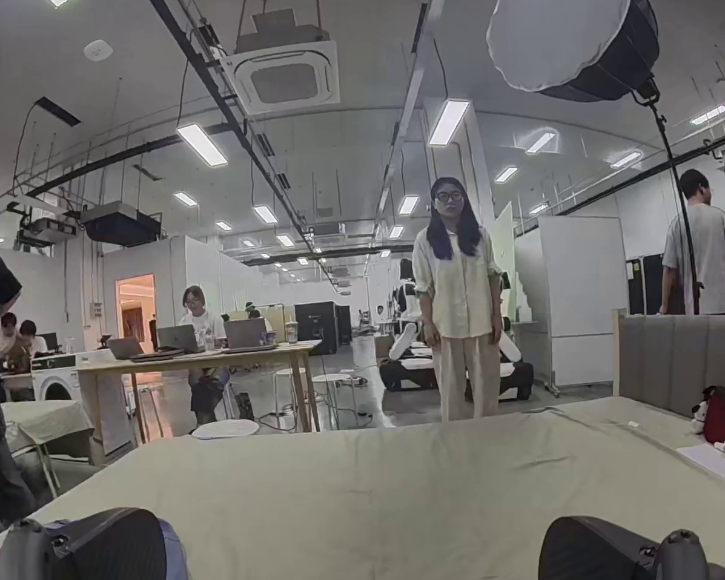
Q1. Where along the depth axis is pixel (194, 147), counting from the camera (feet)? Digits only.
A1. 13.4

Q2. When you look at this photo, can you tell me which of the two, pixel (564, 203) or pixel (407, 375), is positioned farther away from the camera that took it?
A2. pixel (564, 203)

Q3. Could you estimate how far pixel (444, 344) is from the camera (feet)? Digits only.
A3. 5.6

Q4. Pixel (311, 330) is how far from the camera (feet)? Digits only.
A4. 26.1

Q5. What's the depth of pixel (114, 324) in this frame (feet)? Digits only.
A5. 20.6

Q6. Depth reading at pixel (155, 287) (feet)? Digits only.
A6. 21.3

